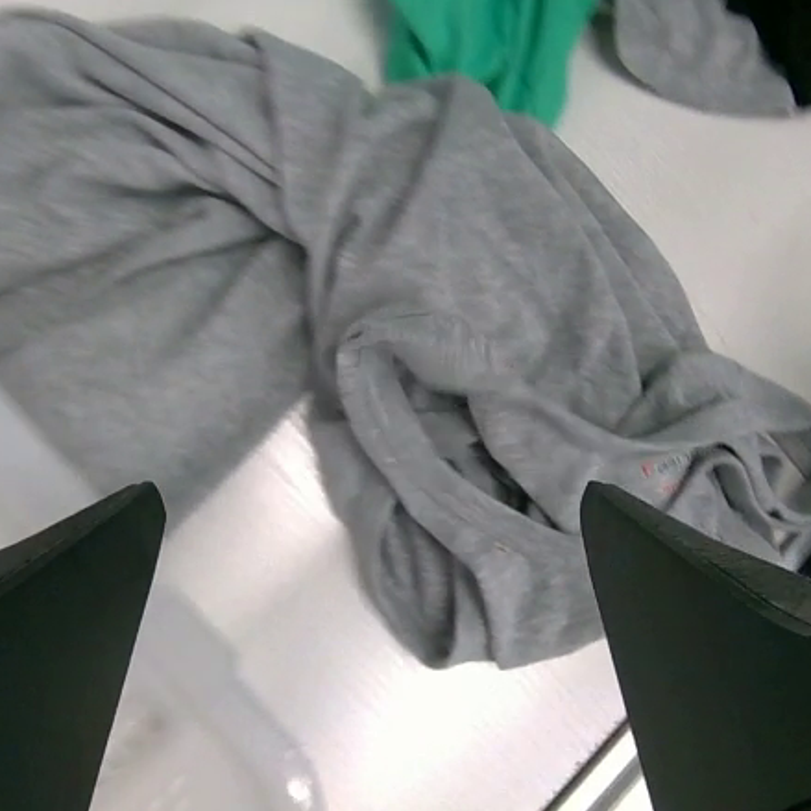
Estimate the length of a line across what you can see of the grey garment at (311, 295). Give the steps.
Physical span ≈ 20.3 cm
Edge pixels: (138, 477), (494, 104)
Span in pixels = √((494 - 138)² + (477 - 104)²) = 516 px
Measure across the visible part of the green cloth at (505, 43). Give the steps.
Physical span ≈ 8.5 cm
Edge pixels: (388, 43), (573, 43)
Span in pixels = 573 - 388 = 185 px
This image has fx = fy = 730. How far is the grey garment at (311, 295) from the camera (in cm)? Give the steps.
Distance from the camera = focal length × physical span / span in pixels = 730 × 20.3 / 516 = 28.7 cm
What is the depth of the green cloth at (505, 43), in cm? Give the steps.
Distance from the camera = focal length × physical span / span in pixels = 730 × 8.5 / 185 = 33.5 cm
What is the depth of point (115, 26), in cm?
30.1
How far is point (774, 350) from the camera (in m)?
0.359
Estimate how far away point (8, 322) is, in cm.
28.2
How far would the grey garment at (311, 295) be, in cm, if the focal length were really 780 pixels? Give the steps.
Distance from the camera = focal length × physical span / span in pixels = 780 × 20.3 / 516 = 30.7 cm
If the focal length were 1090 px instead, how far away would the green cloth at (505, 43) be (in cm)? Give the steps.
Distance from the camera = focal length × physical span / span in pixels = 1090 × 8.5 / 185 = 50.1 cm
